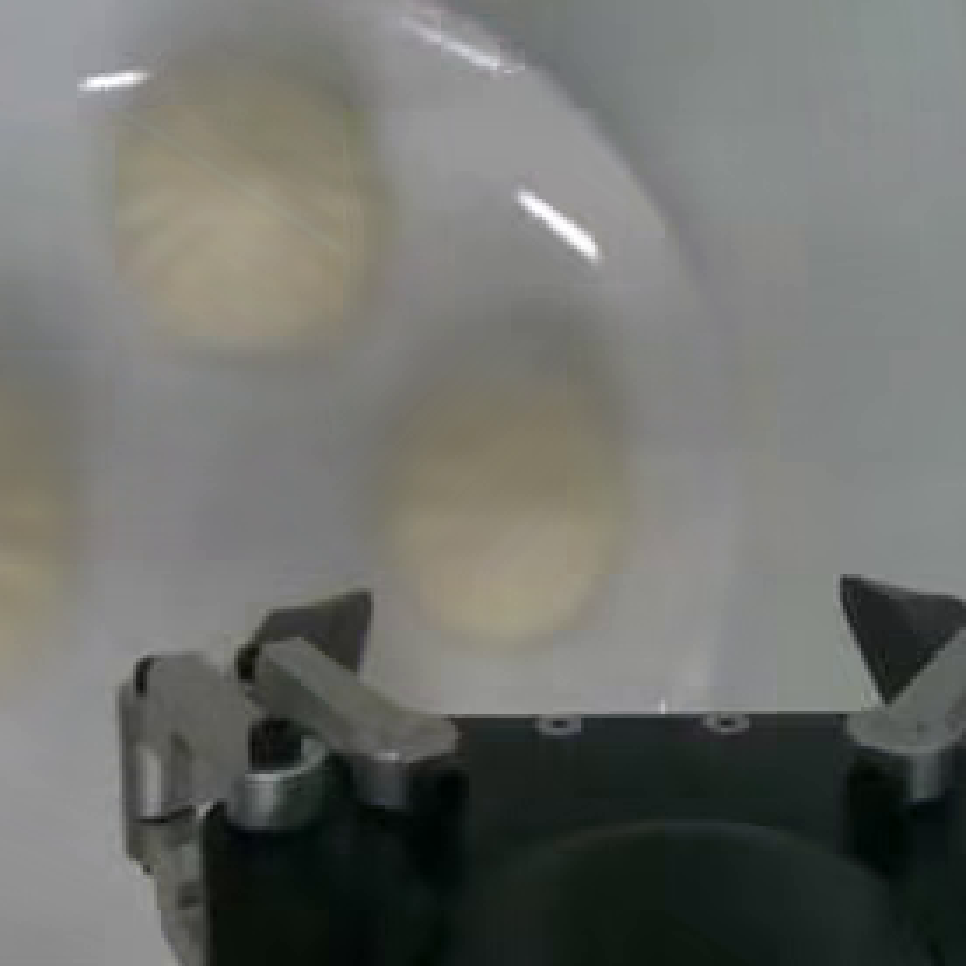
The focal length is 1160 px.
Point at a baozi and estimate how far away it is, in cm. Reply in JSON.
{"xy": [243, 204], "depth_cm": 33.8}
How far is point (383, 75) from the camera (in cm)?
34.9
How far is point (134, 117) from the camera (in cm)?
32.5
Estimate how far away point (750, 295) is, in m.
0.414
